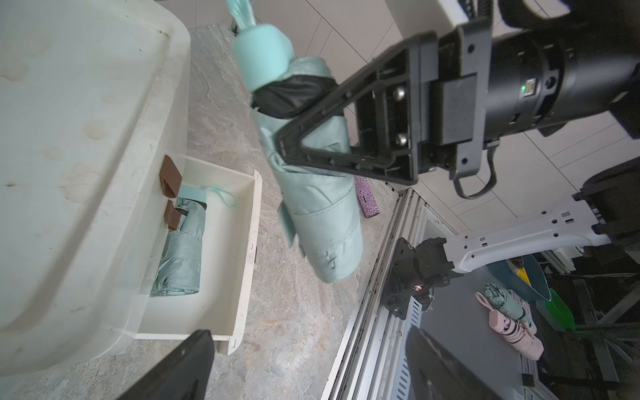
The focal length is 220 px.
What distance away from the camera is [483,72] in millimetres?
112

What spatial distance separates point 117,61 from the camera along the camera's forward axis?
0.171 metres

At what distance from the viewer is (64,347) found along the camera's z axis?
102 mm

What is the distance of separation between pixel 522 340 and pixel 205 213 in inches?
36.10

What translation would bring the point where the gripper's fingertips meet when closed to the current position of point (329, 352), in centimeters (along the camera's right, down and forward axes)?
(3.4, 19.7, 32.0)

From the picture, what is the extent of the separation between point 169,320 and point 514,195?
34.69 inches

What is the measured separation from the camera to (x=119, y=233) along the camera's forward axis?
0.128 metres

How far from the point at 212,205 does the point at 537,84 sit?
0.425 meters

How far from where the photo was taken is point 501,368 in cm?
61.4

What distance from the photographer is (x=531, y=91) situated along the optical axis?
132 millimetres

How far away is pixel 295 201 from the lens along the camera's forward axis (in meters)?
0.157

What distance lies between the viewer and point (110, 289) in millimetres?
124

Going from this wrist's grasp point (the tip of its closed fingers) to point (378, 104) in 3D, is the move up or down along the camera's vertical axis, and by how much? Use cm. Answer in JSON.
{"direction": "up", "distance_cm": 10.7}

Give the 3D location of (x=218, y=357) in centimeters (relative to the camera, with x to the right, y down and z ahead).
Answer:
(-13.7, 20.4, 33.0)

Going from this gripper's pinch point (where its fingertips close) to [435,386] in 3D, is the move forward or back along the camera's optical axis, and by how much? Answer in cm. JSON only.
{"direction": "back", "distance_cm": 2.3}

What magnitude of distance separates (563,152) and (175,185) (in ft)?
2.695

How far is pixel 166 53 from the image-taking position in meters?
0.191

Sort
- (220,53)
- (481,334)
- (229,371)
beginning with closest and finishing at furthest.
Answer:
(229,371)
(220,53)
(481,334)

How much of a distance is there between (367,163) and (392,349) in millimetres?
476

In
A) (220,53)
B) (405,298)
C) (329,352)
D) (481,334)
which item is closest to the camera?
(329,352)

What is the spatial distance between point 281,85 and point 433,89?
0.083 metres

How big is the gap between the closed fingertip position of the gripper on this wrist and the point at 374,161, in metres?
0.096

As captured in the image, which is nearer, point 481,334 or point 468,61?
point 468,61

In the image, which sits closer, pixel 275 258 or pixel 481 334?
pixel 275 258

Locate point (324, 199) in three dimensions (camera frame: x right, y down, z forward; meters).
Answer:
(0.009, -0.006, 0.151)

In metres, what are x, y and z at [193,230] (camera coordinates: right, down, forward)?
(-0.179, 0.030, 0.340)

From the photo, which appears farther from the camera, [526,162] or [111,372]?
[526,162]
